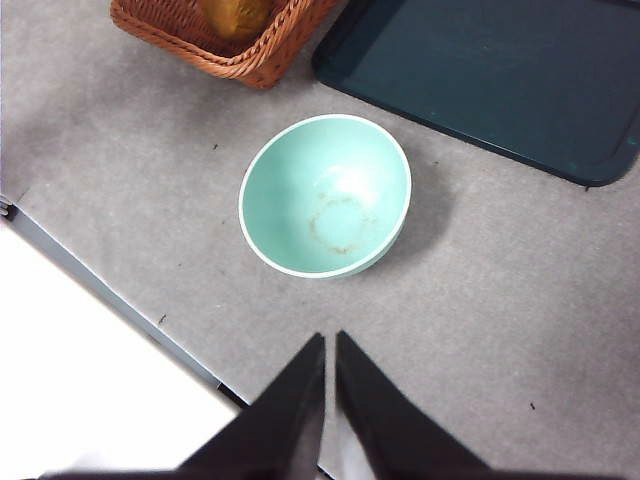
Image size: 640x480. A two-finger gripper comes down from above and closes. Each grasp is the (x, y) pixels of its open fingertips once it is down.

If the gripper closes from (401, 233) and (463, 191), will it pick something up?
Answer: No

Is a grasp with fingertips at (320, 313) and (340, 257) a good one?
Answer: Yes

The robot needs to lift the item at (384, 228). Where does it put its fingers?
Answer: [[354, 192], [413, 153]]

